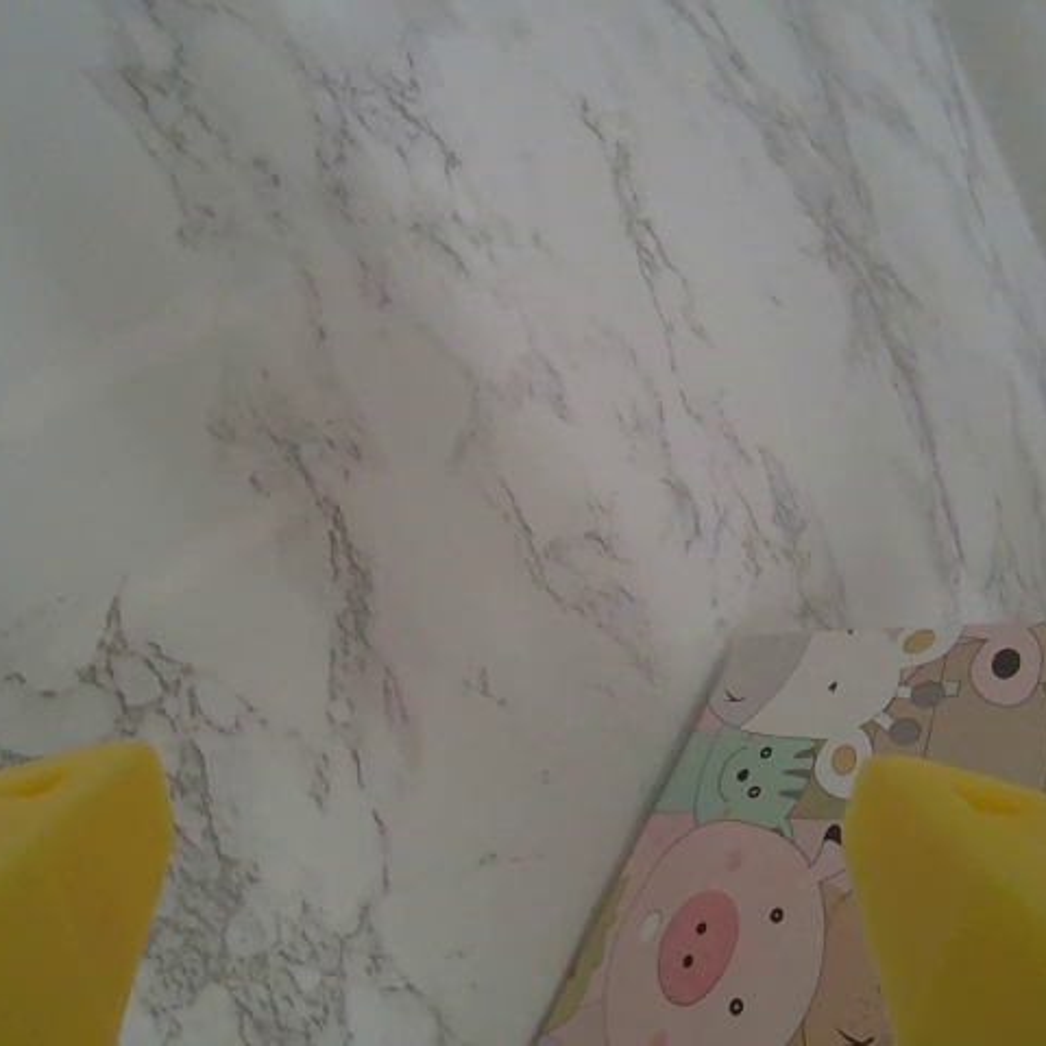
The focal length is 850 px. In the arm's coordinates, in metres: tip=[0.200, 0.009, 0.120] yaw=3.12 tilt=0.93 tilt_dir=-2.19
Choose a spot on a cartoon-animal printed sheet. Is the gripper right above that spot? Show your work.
Cartoon-animal printed sheet: pixel (726, 931)
Spot straight below the gripper: (188, 743)
Error right in the picture ≈ 0.123 m
Error up in the picture ≈ -0.045 m
Picture right, in the arm's axes = (cos(yaw), sin(yaw)) = (cos(3.12), sin(3.12)) = (-1.000, 0.022)
Picture up, in the arm's axes = (-sin(yaw), cos(yaw)) = (-0.022, -1.000)
Move = error right · picture right + error up · picture up = 0.123 · (-1.000, 0.022) + (-0.045) · (-0.022, -1.000) = (-0.122, 0.048) m
New position = tip + move = (0.200, 0.009) + (-0.122, 0.048) = (0.078, 0.057) m
Length of the move = √((-0.122)² + 0.048²) = 0.131 m
Lined up (within 0.02 m)? 0.131 ≥ 0.02, so no
